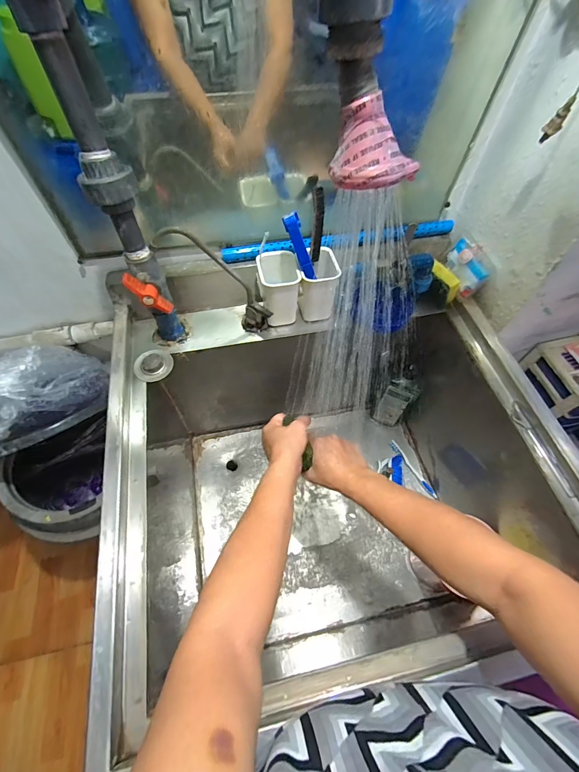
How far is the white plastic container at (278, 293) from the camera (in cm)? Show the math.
Opposite edges: (277, 250), (283, 326)
Physical span across the line of sight ≈ 14.2 cm
Span in pixels = √((283 − 277)² + (326 − 250)²) = 76 px
Focal length ≈ 340 px
Depth = focal length × physical span / span in pixels = 340 × 14.2 / 76 = 63.5 cm
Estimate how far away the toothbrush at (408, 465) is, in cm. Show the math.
Opposite edges: (390, 443), (436, 498)
Physical span across the line of sight ≈ 19.4 cm
Span in pixels = √((436 − 390)² + (498 − 443)²) = 72 px
Depth = focal length × physical span / span in pixels = 340 × 19.4 / 72 = 91.6 cm
